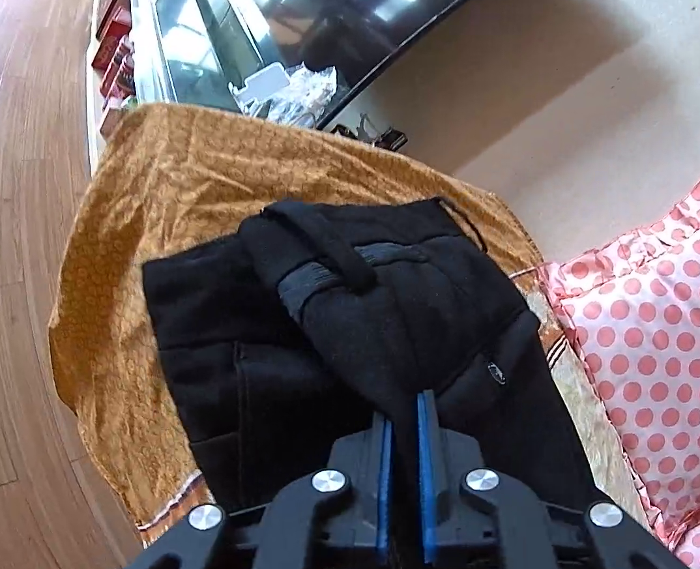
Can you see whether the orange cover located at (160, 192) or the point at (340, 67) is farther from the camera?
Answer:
The point at (340, 67).
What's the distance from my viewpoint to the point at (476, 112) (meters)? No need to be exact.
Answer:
0.69 meters.
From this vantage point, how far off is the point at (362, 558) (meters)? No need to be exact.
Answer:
0.06 meters.
